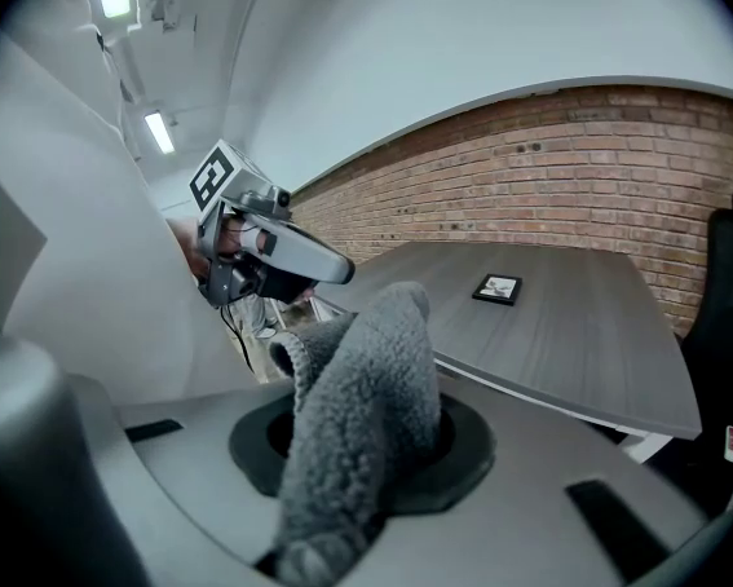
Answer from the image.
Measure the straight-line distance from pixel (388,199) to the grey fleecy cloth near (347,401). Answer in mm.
~1446 millimetres.

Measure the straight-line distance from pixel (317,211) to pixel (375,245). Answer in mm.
~989 millimetres.

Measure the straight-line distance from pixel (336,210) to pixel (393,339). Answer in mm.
~1973 millimetres.

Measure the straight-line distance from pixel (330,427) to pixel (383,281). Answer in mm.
~744 millimetres.

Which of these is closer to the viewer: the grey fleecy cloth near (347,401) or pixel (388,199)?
The grey fleecy cloth near (347,401).

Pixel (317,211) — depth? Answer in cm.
~213.6 centimetres.

